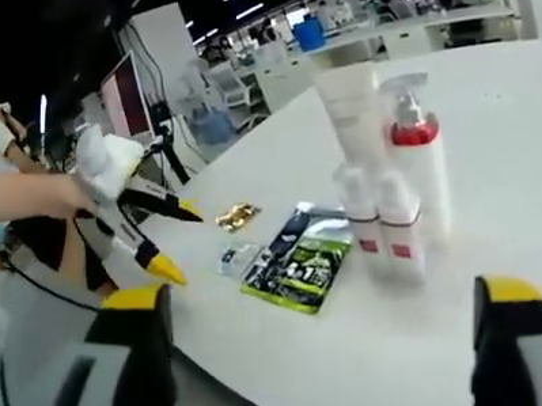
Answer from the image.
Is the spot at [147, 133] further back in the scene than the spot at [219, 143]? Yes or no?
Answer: No.
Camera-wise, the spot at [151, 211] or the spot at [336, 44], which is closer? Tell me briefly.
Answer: The spot at [151, 211] is closer to the camera.
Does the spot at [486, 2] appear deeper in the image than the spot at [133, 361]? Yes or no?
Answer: Yes.
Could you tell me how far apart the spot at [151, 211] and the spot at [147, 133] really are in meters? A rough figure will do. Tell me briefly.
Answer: ~0.40m
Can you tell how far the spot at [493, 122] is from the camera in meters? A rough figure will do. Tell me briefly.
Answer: 0.35m, roughly.
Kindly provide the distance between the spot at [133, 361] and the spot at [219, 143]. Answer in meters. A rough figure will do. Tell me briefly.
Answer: Somewhere around 3.77m.
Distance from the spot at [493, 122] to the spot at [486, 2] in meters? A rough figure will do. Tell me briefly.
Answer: Around 3.48m, point to point.
